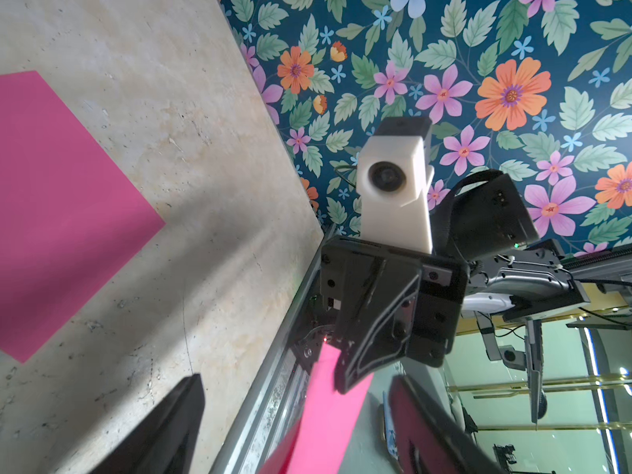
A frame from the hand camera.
From the lens, the spot at (469, 198) is about 22.2 centimeters away.
Looking through the camera, the spot at (164, 77) is about 32.6 centimeters away.
The spot at (224, 458) has a depth from the camera of 24.6 centimeters.
From where the picture was taken, the spot at (538, 273) is about 36.2 centimeters away.
In camera coordinates, the spot at (414, 219) has a depth of 15.9 centimeters.
